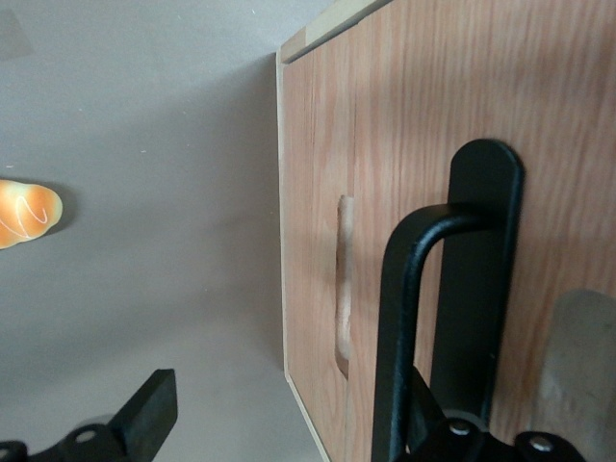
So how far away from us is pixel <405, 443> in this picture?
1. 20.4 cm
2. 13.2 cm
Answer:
2
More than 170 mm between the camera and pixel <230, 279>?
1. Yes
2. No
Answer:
1
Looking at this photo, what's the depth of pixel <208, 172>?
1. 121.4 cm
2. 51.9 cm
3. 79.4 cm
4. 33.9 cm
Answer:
4
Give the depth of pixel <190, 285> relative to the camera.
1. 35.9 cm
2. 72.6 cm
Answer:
1
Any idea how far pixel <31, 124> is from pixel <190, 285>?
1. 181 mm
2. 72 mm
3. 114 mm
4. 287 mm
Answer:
1
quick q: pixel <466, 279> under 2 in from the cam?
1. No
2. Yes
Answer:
1
